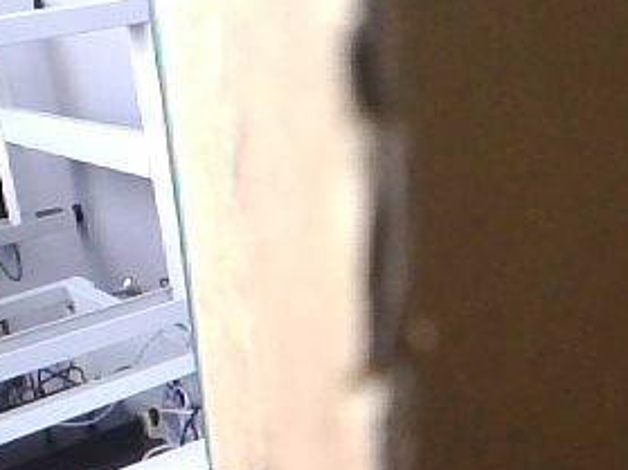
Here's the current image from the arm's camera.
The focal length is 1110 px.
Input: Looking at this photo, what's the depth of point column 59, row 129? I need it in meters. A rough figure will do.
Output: That's 2.6 metres.
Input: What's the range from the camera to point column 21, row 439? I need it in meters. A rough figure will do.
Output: 2.1 metres, roughly.
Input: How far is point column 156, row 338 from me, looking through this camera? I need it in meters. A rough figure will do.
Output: About 2.2 metres.
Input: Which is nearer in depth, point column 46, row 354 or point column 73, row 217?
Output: Point column 46, row 354 is nearer the lens.
